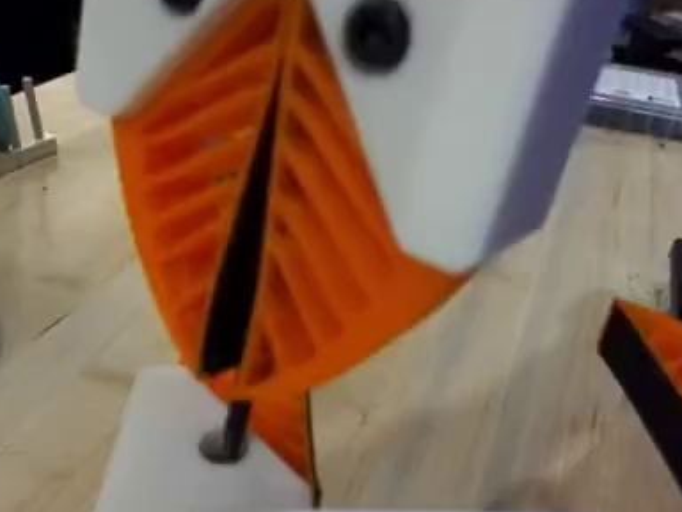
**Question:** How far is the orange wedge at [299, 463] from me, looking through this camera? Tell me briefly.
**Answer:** Maybe 5.3 in.

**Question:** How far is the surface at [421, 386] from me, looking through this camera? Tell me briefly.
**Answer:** Maybe 15.9 in.

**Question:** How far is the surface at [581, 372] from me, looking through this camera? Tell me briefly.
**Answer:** Maybe 17.0 in.

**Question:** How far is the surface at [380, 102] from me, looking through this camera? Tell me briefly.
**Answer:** Maybe 4.1 in.

